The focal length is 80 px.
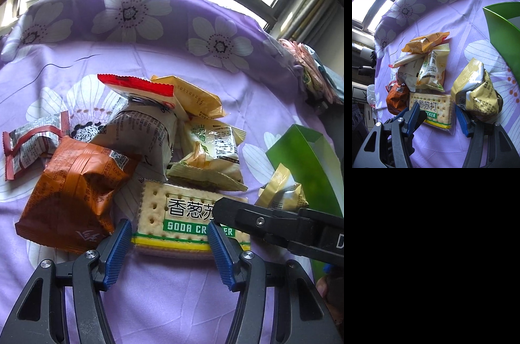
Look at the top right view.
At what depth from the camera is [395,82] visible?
0.233 m

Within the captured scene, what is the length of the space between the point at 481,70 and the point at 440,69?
0.076 meters

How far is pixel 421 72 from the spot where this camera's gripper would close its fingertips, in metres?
0.066

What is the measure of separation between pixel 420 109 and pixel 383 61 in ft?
1.416

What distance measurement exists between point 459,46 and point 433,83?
0.092m

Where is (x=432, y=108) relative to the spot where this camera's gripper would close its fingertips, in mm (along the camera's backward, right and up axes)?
(5, -11, -2)

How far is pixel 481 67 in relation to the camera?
0.065 meters

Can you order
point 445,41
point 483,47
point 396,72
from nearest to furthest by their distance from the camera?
point 483,47
point 445,41
point 396,72

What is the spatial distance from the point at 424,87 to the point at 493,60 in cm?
12.6

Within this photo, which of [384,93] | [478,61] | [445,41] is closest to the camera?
[478,61]

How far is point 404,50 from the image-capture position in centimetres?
17.1

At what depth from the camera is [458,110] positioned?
9.5cm

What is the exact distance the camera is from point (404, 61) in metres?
0.149

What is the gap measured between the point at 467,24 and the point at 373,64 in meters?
0.707

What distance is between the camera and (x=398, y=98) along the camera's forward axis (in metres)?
0.169

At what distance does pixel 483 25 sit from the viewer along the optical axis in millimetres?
113

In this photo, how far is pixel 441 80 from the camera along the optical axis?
13.2 cm

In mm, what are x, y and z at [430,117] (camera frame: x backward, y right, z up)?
(-122, -10, -56)

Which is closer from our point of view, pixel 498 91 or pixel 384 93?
pixel 498 91

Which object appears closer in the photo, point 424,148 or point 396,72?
point 424,148

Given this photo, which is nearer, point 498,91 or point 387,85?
point 498,91

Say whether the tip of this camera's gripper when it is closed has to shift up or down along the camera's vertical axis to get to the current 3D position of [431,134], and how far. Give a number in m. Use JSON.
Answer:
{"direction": "down", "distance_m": 0.058}

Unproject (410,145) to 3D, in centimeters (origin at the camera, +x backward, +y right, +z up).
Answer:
(-7.3, -3.2, -7.7)

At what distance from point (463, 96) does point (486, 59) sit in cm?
7.7

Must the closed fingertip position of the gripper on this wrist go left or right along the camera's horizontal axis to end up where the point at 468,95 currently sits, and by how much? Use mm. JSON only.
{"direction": "right", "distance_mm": 25}

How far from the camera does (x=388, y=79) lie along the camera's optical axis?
29.3 centimetres

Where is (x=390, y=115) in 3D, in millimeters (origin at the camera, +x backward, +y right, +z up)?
(-231, -160, -110)
